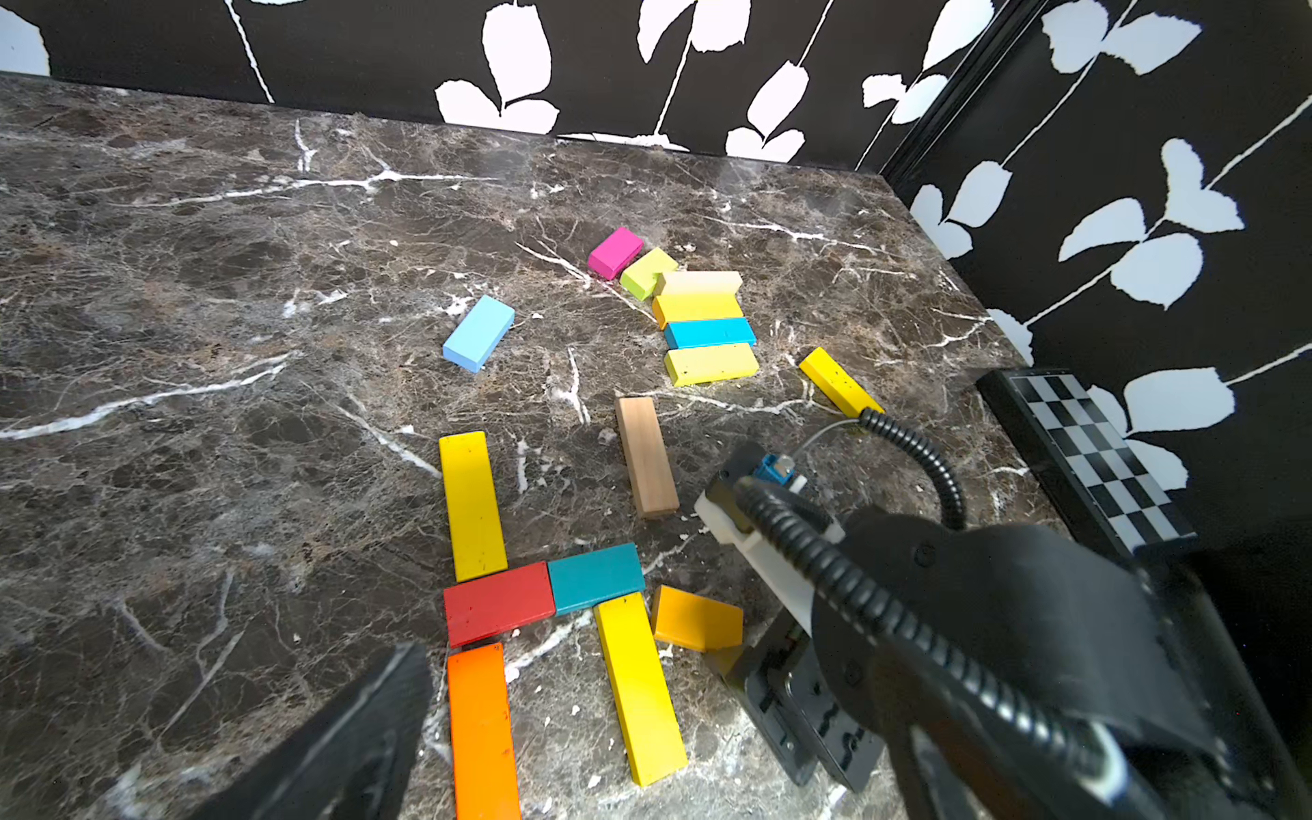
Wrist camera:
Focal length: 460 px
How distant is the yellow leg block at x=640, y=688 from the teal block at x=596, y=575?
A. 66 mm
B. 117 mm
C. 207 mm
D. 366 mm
A
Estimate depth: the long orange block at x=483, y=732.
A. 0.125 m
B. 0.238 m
B
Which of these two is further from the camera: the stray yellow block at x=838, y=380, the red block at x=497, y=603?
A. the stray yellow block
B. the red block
A
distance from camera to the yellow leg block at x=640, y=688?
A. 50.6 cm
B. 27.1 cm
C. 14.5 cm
B
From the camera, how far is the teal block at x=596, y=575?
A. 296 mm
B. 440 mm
A
